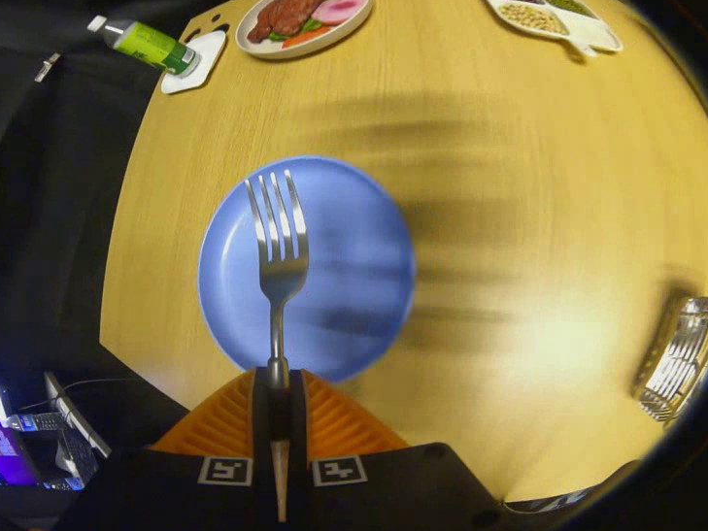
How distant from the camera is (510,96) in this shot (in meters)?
0.214

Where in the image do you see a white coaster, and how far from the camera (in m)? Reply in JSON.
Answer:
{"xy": [196, 62], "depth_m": 0.375}

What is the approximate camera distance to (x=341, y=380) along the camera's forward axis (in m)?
0.225

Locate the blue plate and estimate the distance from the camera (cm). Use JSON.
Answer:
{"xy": [358, 276], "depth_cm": 24.5}

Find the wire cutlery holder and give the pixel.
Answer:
(683, 357)

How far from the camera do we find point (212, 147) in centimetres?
34.2

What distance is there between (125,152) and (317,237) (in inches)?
33.29

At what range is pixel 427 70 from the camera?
24.4cm

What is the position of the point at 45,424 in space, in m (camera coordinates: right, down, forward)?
(-0.786, 0.541, 0.439)

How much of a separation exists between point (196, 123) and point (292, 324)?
34.1 cm

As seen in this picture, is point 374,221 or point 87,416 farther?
point 87,416

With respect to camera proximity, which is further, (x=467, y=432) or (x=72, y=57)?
(x=72, y=57)

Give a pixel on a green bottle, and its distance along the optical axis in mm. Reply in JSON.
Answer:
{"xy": [144, 45], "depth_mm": 286}

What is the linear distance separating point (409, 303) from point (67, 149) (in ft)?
3.114

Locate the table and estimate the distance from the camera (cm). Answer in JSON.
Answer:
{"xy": [479, 179], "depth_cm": 22.4}

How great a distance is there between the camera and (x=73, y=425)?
0.485 m

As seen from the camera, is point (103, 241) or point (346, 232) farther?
point (103, 241)

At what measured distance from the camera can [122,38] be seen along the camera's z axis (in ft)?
0.830

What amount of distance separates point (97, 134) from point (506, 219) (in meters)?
0.992

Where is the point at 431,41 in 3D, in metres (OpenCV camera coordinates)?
(0.098, -0.256, 0.242)

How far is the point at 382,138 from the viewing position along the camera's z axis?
0.257 metres

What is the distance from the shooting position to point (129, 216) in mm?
401

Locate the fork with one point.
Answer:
(281, 256)
